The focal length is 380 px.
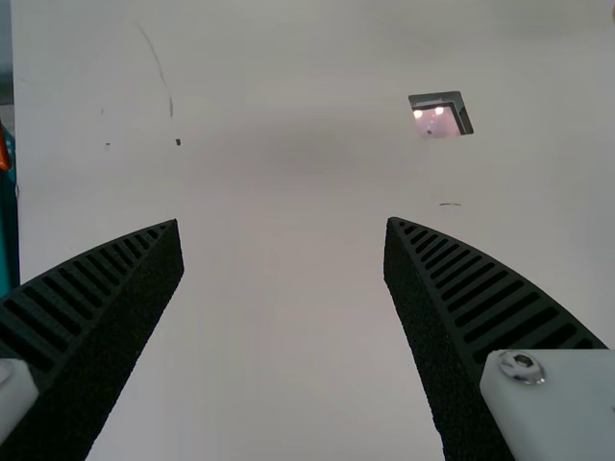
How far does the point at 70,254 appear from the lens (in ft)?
0.949

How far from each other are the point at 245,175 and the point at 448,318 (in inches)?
10.61

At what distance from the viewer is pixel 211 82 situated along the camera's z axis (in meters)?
0.350

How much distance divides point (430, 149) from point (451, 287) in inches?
11.99

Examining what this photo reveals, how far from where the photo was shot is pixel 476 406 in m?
0.068

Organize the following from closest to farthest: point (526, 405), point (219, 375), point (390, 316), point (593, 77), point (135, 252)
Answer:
point (526, 405) < point (135, 252) < point (219, 375) < point (390, 316) < point (593, 77)

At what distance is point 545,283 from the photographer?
0.351 m

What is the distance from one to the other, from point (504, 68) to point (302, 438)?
42.5 centimetres

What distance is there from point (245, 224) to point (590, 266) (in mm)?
336

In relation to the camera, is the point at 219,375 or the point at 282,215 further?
the point at 282,215

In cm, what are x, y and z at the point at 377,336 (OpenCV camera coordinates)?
(5.8, 9.3, 31.2)

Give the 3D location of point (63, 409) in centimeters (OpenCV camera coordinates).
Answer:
(-4.7, 3.6, 7.1)

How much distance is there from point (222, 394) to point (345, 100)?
284mm

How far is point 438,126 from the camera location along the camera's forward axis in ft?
1.244

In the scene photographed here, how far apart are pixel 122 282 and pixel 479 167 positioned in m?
0.361

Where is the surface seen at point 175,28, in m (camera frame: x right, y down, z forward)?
(-0.128, -0.190, 0.359)

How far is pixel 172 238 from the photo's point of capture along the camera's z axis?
126 mm

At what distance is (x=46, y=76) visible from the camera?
1.065 feet

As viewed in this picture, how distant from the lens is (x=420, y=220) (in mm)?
345

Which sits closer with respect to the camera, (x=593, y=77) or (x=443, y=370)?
(x=443, y=370)

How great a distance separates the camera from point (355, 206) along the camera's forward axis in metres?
0.340

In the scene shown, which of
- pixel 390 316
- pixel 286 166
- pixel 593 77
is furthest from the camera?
pixel 593 77

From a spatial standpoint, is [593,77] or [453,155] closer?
[453,155]
